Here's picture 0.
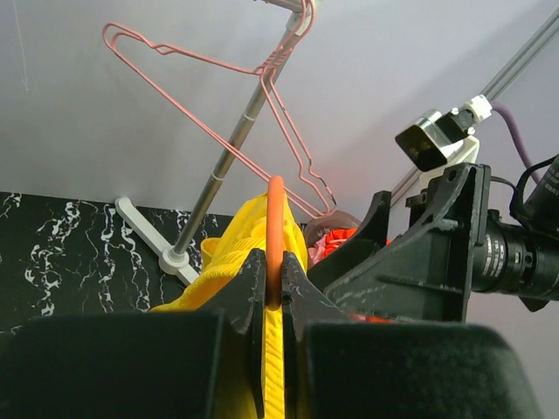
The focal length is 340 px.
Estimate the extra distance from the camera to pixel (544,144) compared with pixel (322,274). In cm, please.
49.7 cm
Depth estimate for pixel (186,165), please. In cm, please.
75.1 cm
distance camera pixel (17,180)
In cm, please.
64.4 cm
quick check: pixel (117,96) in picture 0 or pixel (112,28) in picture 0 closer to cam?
pixel (112,28) in picture 0
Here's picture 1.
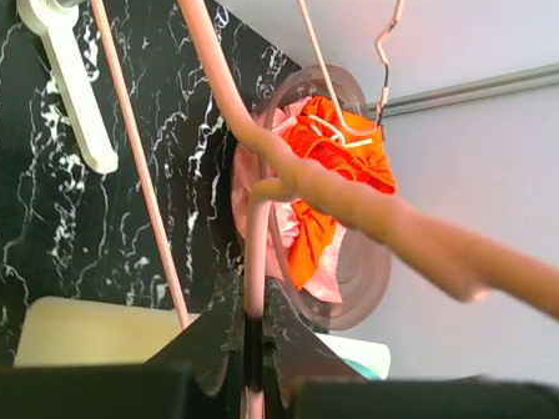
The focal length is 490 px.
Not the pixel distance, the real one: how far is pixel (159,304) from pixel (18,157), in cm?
25.0 cm
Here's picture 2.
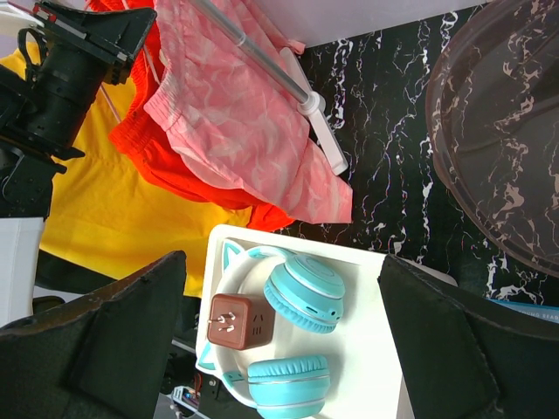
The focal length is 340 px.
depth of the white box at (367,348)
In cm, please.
34.9 cm
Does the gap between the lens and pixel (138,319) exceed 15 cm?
no
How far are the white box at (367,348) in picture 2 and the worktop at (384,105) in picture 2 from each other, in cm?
48.8 cm
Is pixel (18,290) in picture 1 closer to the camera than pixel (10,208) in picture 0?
yes
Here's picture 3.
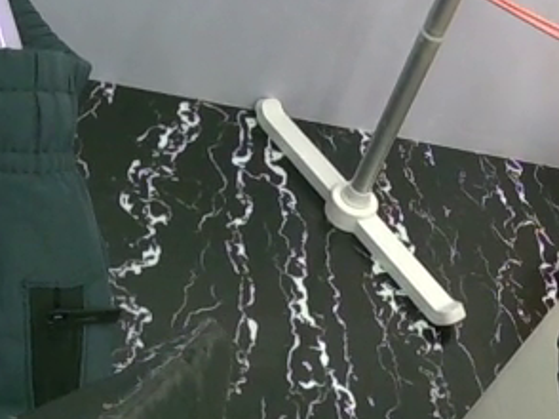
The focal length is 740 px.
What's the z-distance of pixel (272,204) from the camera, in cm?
85.7 cm
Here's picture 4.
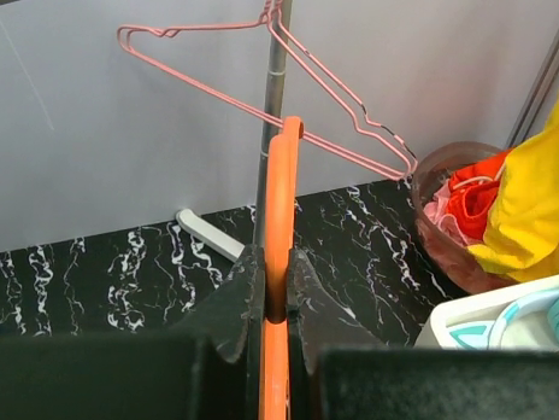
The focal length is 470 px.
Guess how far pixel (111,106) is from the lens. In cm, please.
70.0 cm
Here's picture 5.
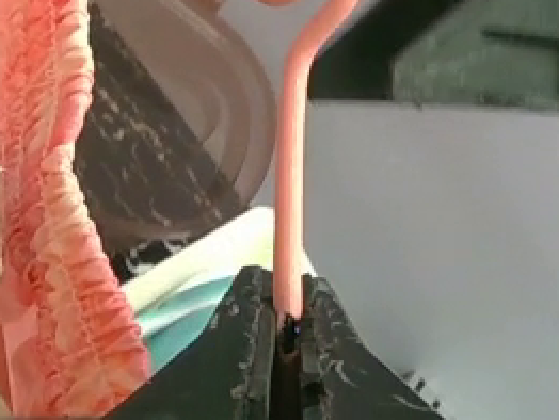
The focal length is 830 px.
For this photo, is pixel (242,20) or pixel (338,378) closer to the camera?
pixel (338,378)
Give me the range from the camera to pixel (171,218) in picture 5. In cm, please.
83.8 cm
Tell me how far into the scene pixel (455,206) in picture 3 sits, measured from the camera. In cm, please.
93.6 cm
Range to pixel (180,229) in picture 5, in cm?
83.4 cm
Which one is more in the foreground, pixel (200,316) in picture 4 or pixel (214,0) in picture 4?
pixel (200,316) in picture 4
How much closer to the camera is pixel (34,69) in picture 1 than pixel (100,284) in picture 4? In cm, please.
26.1 cm
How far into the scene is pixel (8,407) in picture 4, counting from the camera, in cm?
3.6 cm
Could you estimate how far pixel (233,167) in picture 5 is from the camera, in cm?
85.2 cm
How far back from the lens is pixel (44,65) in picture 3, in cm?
24.4 cm
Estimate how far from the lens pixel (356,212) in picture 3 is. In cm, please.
84.1 cm
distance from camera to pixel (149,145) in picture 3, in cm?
87.9 cm
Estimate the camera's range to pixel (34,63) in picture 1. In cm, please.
51.9 cm
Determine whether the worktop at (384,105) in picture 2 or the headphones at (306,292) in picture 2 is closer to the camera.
the headphones
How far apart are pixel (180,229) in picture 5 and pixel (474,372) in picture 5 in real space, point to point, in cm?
37.9 cm
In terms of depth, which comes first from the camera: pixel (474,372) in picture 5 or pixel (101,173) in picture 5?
pixel (101,173) in picture 5
